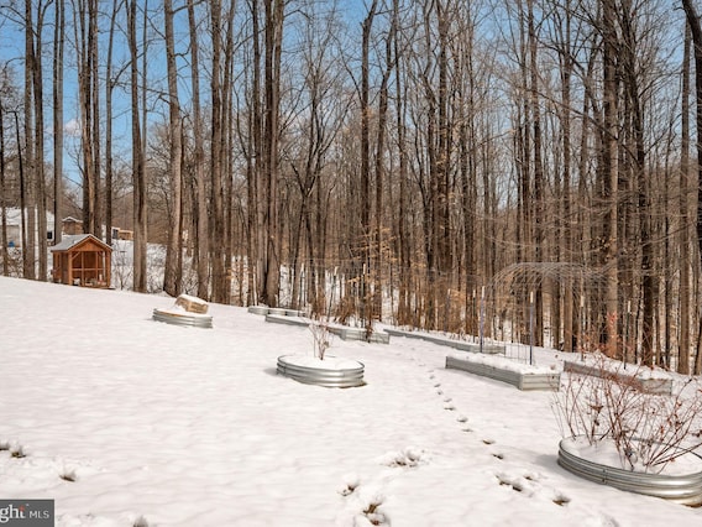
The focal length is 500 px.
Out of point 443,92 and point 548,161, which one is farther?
point 548,161

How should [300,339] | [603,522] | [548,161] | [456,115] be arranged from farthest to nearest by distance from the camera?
[548,161]
[456,115]
[300,339]
[603,522]

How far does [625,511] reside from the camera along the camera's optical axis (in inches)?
122

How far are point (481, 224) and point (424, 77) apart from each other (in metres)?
11.0

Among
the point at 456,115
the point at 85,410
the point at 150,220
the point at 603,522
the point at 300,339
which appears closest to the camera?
the point at 603,522

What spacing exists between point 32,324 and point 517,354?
8752 millimetres

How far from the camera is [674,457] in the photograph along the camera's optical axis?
355 centimetres

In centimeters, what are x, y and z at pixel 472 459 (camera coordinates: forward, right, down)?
(390, 95, 153)

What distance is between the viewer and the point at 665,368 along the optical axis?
11329 millimetres

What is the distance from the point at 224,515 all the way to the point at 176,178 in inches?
524

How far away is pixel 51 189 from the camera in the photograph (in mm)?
36064

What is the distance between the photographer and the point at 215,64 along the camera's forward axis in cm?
1554

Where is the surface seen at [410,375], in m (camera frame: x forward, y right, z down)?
(7.28, 0.87, 1.62)

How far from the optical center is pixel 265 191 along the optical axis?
15869mm

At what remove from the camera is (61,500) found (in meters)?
2.63

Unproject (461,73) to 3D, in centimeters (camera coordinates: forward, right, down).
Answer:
(1541, 341, -584)

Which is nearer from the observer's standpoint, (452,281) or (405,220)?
(452,281)

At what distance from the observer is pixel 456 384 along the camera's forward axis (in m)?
6.93

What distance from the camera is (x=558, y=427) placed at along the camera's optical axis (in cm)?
513

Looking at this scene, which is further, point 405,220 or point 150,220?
point 150,220

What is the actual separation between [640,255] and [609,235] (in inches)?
58.7

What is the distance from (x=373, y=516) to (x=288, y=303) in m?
17.3

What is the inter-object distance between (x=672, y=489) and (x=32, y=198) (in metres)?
19.5
